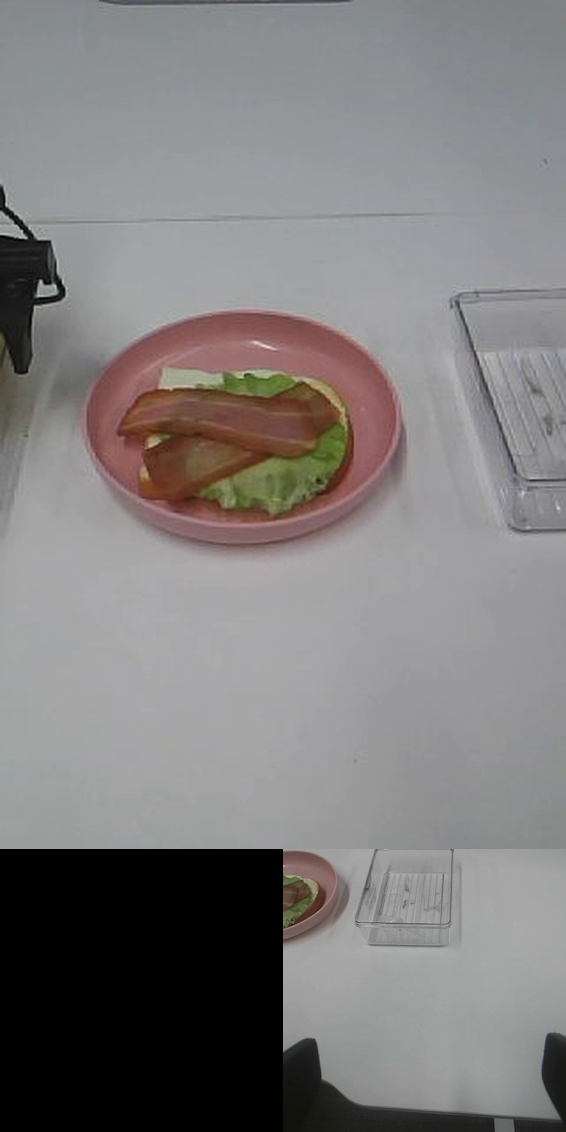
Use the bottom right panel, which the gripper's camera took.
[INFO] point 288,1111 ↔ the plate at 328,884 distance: 47.1 cm.
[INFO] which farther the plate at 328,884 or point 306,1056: The plate at 328,884.
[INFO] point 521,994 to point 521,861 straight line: 28.2 cm.
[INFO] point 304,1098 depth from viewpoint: 10.7 cm.
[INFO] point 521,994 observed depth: 37.6 cm.
